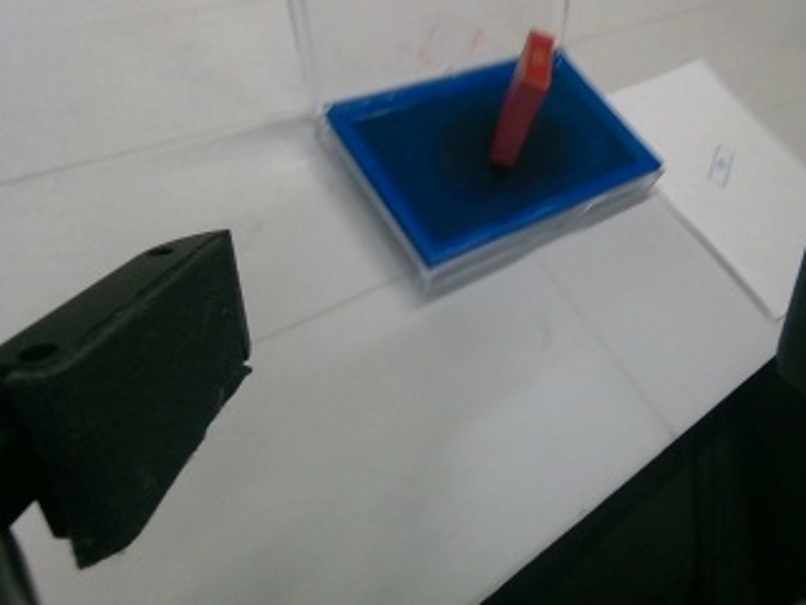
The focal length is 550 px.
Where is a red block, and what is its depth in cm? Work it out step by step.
Location: (530, 86)
Opposite edges: (500, 165), (548, 35)
Size in pixels = √((548 - 500)² + (165 - 35)²) = 139 px
Actual size ≈ 5.2 cm
Depth = focal length · actual size / size in pixels = 550 · 5.2 / 139 = 20.6 cm
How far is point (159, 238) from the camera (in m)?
0.192
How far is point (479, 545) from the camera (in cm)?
16.9
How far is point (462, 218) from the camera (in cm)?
21.3
